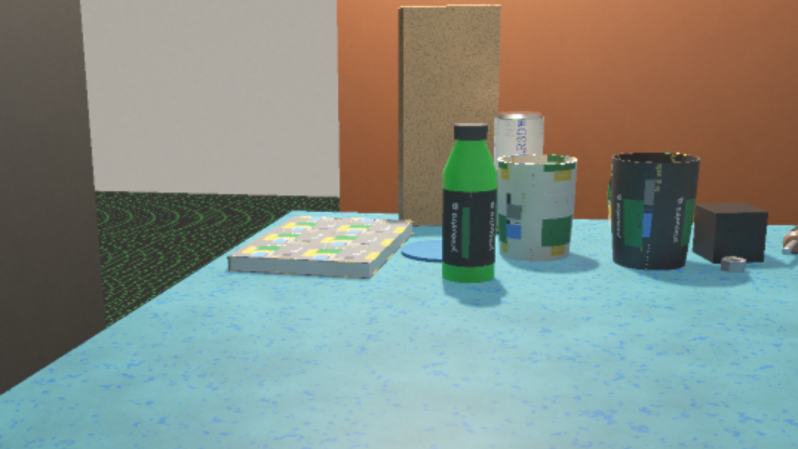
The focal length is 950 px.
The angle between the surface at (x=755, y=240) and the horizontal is 90 deg.
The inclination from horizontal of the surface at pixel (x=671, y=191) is 88 deg.
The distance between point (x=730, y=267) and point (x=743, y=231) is 51 millimeters.
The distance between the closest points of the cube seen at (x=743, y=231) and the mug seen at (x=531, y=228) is 121 millimeters.
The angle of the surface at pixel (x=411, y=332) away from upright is 90 deg.
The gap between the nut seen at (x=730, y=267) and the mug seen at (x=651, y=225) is 31 millimeters.
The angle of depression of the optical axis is 11 deg.
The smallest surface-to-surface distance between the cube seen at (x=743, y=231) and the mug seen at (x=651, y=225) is 20 millimeters.
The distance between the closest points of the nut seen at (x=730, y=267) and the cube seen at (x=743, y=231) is 16 millimeters.
